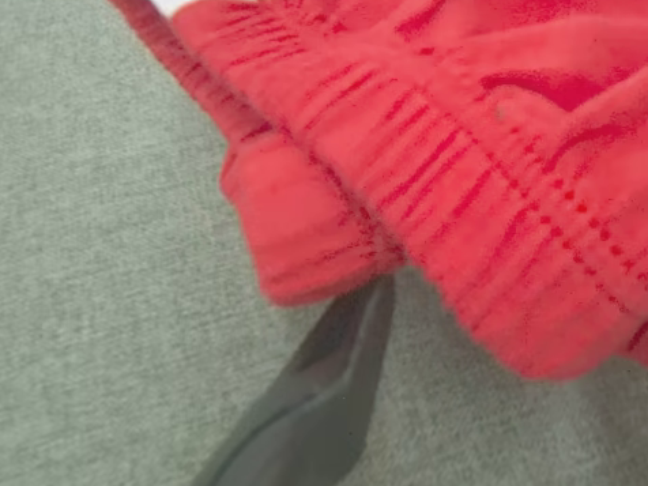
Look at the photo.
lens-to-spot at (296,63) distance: 9.6 centimeters
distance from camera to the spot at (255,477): 7.3 centimeters
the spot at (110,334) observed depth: 13.6 centimeters
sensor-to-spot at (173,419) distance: 12.5 centimeters
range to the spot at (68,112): 17.6 centimeters
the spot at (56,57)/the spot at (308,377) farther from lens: The spot at (56,57)
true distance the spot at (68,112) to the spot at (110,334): 6.5 centimeters
